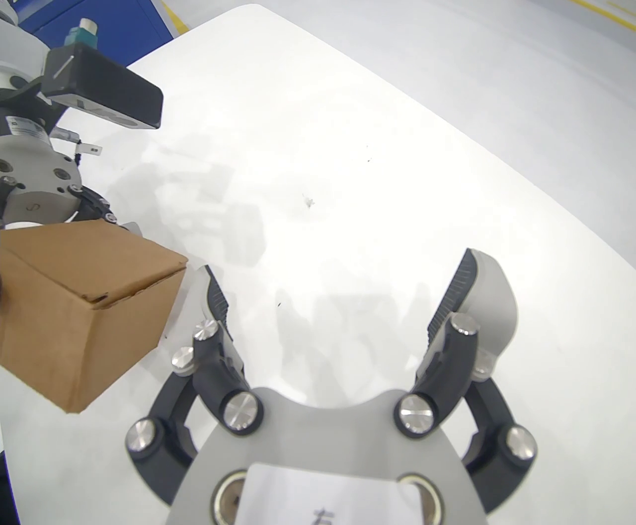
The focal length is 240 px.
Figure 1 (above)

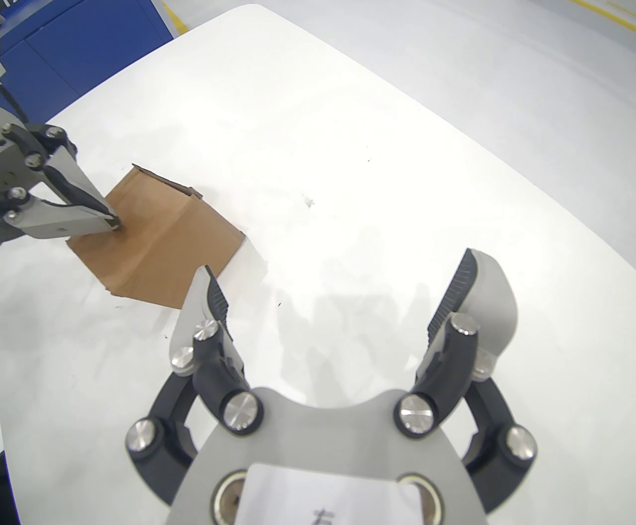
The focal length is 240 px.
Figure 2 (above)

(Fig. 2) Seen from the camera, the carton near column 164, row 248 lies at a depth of 15.6 centimeters.
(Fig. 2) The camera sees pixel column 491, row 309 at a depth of 7.2 centimeters.
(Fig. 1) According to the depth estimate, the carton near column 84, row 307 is 10.4 centimeters from the camera.
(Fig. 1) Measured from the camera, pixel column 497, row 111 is 115.3 centimeters away.
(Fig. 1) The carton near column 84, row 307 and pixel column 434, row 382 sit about 15.2 centimeters from each other.
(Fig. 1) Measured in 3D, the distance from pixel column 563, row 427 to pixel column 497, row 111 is 147.1 centimeters.
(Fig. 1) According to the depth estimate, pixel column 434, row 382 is 6.3 centimeters from the camera.
